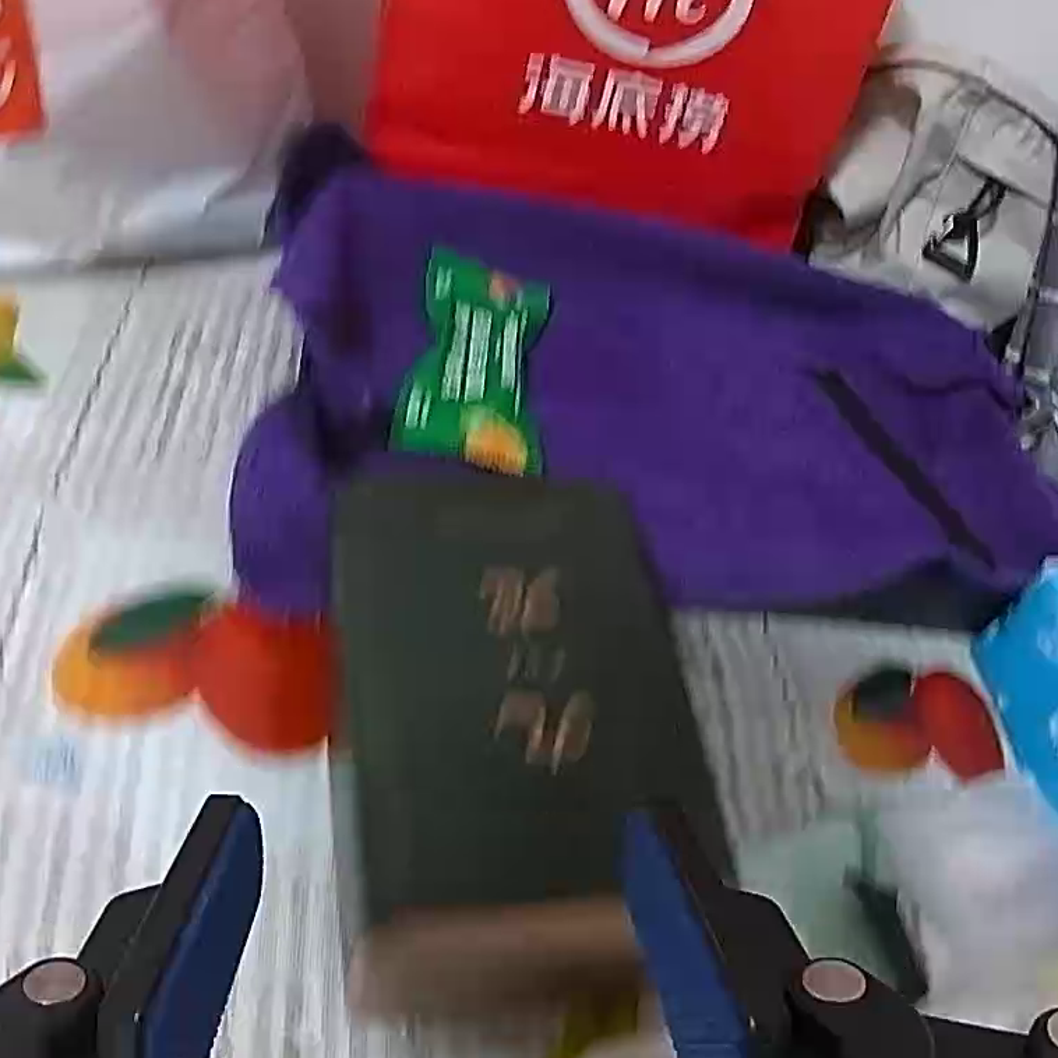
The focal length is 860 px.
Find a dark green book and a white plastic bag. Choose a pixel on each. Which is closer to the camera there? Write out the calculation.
Dark green book: at (514, 702), depth ≈ 17.6 cm
White plastic bag: at (25, 41), depth ≈ 22.0 cm
Compare the depths: 17.6 < 22.0
Closer to the camera: dark green book
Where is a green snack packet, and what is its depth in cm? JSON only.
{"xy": [459, 406], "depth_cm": 30.6}
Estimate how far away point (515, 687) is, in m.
0.178
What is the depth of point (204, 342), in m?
0.319
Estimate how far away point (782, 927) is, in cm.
8.4
